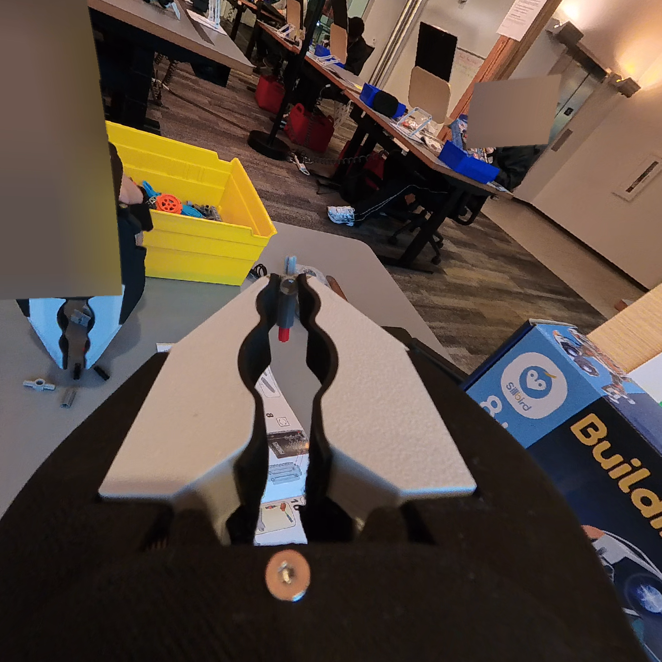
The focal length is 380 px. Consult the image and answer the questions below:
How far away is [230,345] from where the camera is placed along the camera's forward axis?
0.313 ft

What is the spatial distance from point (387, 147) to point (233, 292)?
229.4 cm

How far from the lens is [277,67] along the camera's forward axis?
4.204m

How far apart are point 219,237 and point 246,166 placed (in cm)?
258.4

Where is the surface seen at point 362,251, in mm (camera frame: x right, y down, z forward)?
(62, -175, 808)

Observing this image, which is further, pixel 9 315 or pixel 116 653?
pixel 9 315

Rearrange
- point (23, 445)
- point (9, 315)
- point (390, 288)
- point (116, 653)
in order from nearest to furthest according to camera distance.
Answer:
point (116, 653) → point (23, 445) → point (9, 315) → point (390, 288)

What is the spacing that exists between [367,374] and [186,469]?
0.142ft

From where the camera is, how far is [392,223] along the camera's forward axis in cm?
329.5

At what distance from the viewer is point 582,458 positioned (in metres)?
0.259

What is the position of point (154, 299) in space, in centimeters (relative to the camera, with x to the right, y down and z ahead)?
(-21.1, -4.1, 43.2)

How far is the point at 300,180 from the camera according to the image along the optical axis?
9.925 feet

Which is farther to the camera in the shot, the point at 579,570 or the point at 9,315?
the point at 9,315

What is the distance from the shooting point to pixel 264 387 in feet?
1.369

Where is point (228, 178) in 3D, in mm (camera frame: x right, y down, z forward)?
(-167, -251, 590)

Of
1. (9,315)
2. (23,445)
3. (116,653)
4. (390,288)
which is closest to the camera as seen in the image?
(116,653)

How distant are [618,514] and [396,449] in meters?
0.240

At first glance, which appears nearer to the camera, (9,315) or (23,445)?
(23,445)

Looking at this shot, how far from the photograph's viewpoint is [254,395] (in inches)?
3.28

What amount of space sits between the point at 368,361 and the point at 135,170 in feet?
1.885

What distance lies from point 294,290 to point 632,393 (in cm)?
25.1

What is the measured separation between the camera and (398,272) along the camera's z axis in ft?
8.609

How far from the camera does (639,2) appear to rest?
5137 mm
